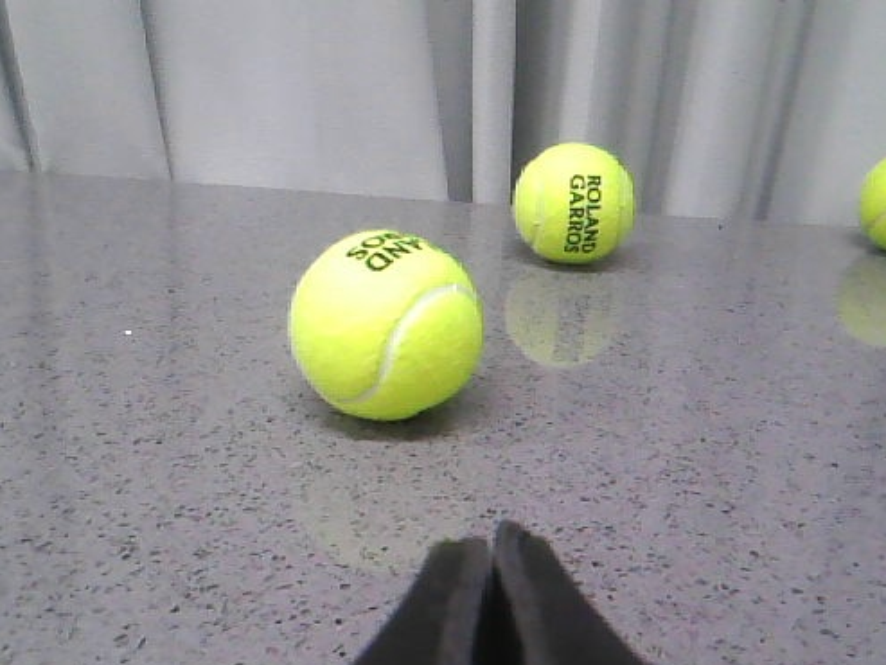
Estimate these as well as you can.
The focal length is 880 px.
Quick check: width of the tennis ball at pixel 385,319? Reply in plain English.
It's about 6.6 cm across.

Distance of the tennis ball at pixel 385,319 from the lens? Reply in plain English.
28.5 cm.

